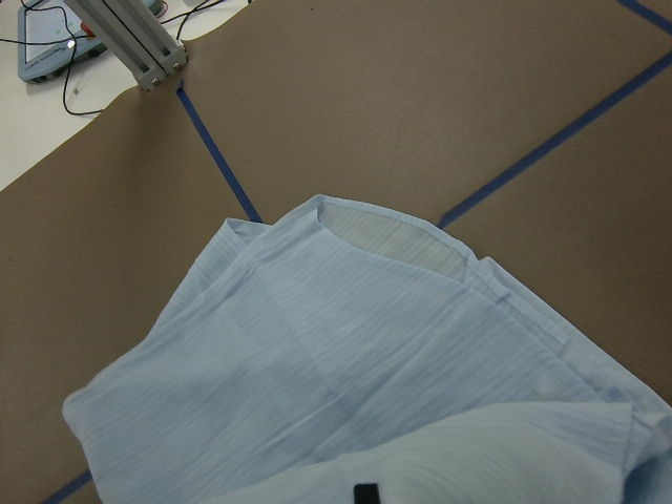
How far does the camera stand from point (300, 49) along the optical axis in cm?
55.5

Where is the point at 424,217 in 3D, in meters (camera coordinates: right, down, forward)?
(0.076, -0.028, 0.423)

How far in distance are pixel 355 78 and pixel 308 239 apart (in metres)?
0.189

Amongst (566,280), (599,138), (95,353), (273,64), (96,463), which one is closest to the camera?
(566,280)

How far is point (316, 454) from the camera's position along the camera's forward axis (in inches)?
14.52

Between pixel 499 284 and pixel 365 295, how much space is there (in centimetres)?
10.7

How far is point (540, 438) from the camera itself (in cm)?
28.7

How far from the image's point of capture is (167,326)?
457mm

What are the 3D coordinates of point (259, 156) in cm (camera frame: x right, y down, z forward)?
(-8.2, -9.9, 51.2)

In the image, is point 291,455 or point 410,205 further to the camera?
point 410,205

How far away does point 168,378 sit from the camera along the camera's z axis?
1.419 ft

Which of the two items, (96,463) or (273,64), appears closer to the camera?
(96,463)

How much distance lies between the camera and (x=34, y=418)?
0.475 m

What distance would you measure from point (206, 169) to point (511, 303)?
34.4cm

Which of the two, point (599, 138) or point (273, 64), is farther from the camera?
point (273, 64)

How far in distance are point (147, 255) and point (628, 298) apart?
43.9cm

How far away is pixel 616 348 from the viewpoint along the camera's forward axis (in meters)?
0.338

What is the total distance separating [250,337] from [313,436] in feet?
0.331

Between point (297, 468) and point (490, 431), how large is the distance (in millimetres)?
148

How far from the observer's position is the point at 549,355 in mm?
345

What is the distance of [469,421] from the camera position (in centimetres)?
30.0

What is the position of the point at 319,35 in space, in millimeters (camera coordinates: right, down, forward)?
(-20, -246, 554)

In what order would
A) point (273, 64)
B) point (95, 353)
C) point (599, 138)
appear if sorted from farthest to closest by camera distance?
1. point (273, 64)
2. point (95, 353)
3. point (599, 138)
